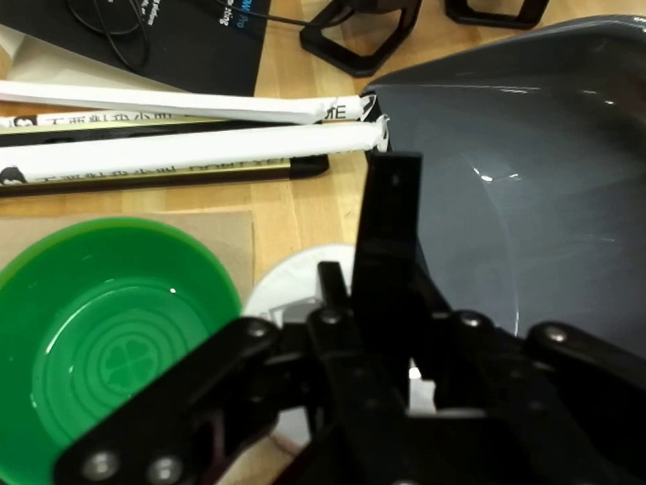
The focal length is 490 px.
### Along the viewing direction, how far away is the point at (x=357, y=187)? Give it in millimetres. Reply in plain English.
The point at (x=357, y=187) appears at a camera distance of 315 millimeters.

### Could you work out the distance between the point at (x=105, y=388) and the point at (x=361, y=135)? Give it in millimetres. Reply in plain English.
The segment joining the point at (x=105, y=388) and the point at (x=361, y=135) has a length of 196 millimeters.

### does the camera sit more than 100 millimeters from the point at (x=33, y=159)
Yes

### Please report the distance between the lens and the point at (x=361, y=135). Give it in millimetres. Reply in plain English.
The point at (x=361, y=135) appears at a camera distance of 294 millimeters.

